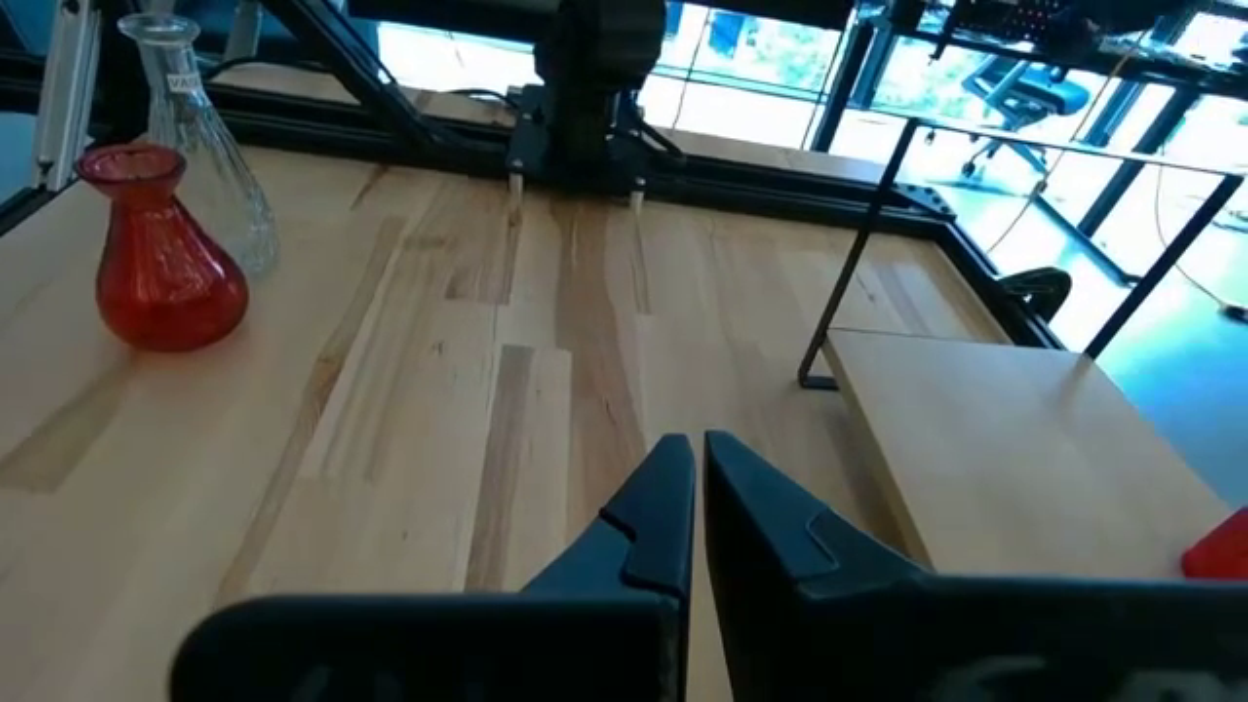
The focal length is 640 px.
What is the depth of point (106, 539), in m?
0.265
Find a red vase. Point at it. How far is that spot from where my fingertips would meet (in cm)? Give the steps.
Where the fingertips would meet: pixel (698, 459), depth ~ 10.9 cm
Red vase: pixel (170, 283), depth ~ 32.6 cm
Ahead = object depth - fingertip depth = 32.6 - 10.9 = 21.7 cm
Right of the fingertips ~ -25.3 cm
Down from the fingertips ~ -5.4 cm
Straight-line distance = sqrt(ahead**2 + right**2 + down**2) = sqrt(21.7**2 + (-25.3)**2 + (-5.4)**2) = 33.8 cm
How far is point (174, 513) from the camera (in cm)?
28.0
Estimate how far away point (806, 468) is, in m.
0.373
